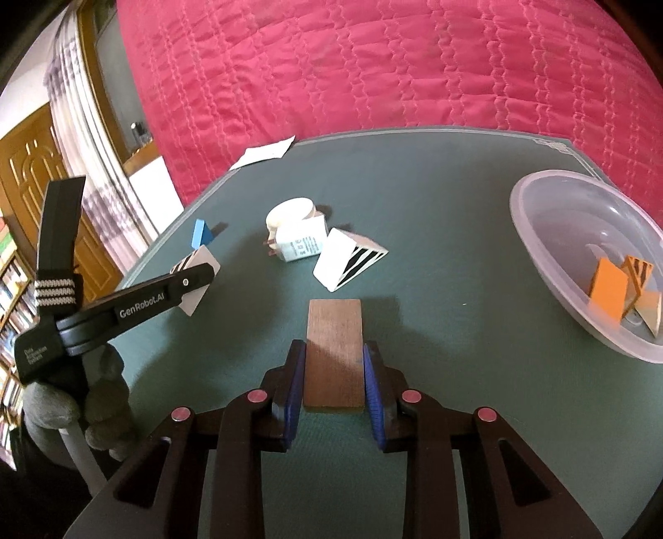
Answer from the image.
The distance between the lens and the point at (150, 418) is 0.142 m.
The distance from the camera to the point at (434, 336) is 0.145 m.
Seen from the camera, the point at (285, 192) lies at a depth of 0.337 m.
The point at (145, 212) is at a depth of 1.512 m.
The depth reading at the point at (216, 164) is 0.653 m.
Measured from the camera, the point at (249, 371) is 0.159 m away.
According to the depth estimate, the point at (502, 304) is 0.144 m from the camera.
